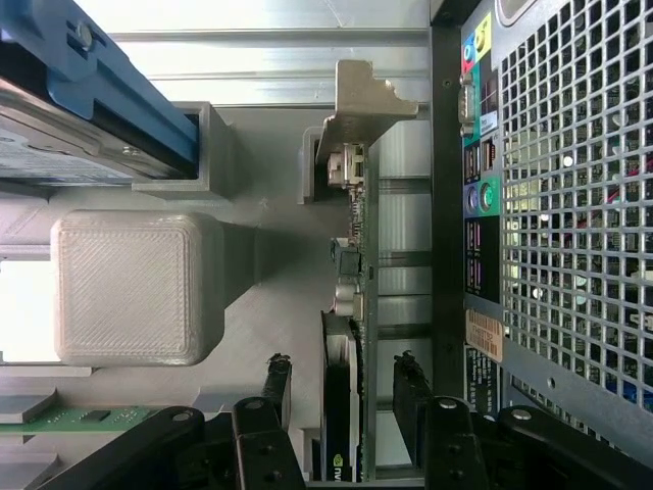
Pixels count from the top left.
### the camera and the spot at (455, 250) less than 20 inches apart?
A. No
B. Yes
B

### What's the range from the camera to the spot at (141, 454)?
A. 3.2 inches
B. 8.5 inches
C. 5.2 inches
A

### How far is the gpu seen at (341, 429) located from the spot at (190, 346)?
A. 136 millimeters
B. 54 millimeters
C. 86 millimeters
C

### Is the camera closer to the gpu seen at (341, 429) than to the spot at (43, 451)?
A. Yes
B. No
A

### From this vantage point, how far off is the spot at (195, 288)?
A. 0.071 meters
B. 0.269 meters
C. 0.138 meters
A

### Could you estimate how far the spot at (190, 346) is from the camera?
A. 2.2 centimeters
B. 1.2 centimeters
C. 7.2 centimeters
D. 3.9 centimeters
C

